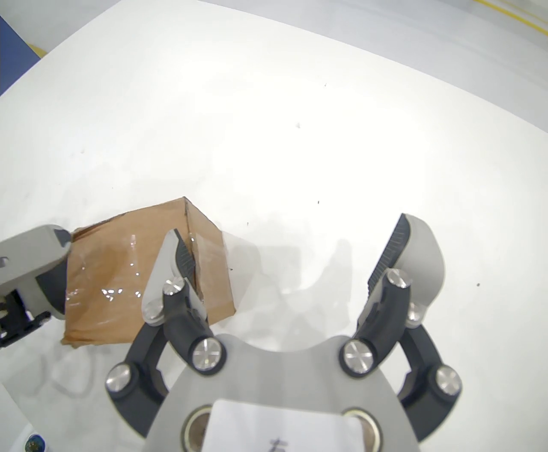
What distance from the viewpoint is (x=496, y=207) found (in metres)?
0.22

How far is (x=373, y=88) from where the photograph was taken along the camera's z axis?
0.28 meters

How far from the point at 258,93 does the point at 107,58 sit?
28.4cm

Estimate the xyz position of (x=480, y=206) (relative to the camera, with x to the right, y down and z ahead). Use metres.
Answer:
(0.222, -0.008, 0.219)

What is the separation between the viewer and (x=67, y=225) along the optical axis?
0.702 ft

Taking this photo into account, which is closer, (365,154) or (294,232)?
(294,232)

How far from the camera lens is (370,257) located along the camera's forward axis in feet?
0.65

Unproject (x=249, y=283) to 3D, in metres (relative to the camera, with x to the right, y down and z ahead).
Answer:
(-0.027, 0.065, 0.191)

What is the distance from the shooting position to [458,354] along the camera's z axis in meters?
0.17

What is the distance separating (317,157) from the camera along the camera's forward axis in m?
0.24

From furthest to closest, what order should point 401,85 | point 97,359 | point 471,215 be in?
point 401,85
point 471,215
point 97,359

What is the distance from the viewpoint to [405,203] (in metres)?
0.22

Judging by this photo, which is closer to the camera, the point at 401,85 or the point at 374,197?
the point at 374,197

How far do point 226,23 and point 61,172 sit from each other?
35.4 centimetres

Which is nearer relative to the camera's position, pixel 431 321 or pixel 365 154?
pixel 431 321

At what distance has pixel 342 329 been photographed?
0.580ft

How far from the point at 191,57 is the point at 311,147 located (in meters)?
0.25

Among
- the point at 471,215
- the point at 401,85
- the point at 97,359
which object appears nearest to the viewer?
the point at 97,359

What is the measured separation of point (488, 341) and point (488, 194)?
0.513 feet

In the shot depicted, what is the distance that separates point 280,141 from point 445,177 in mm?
195

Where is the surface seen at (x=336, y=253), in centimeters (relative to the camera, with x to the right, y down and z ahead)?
(5.6, 3.9, 20.1)

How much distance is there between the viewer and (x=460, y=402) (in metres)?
0.15

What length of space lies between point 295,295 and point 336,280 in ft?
0.13
